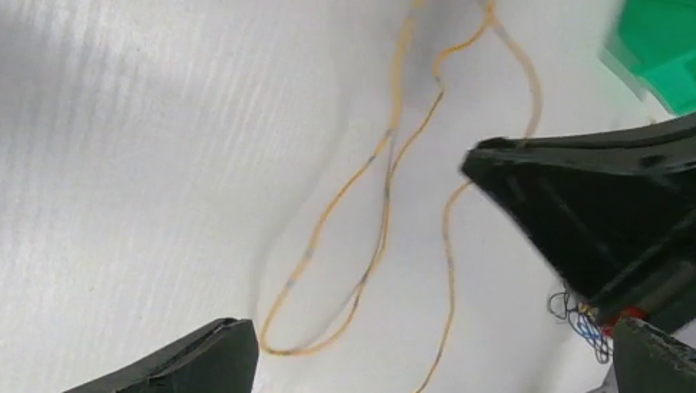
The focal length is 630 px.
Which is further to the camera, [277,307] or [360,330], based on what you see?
[360,330]

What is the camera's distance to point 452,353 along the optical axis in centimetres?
41.0

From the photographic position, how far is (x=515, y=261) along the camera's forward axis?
1.408 feet

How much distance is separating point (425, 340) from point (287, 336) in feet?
0.406

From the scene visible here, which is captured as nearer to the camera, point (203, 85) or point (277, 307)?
point (203, 85)

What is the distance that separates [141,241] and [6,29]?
0.240 feet

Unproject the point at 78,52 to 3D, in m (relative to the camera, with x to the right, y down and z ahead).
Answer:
(-0.070, -0.037, 0.180)

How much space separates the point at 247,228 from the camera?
0.243m

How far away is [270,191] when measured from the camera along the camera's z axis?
244 mm

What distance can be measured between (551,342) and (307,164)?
39.1cm

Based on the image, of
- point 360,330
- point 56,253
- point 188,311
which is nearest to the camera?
point 56,253

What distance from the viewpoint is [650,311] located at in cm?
21.2

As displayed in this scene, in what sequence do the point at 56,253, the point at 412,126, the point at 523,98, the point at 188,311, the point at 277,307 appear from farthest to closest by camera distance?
the point at 523,98, the point at 412,126, the point at 277,307, the point at 188,311, the point at 56,253

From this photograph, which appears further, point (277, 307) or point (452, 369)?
point (452, 369)

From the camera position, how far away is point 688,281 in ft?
0.655

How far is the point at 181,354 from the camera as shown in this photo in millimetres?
117

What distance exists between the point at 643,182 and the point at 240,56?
0.144 m

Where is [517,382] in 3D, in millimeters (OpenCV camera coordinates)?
(150, 164, 526)

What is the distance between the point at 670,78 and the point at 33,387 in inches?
16.06

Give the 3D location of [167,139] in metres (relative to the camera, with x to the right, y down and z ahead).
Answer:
(-0.055, -0.017, 0.207)

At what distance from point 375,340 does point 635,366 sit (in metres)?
0.222

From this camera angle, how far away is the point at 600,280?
0.772 feet

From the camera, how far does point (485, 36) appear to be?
1.009 feet
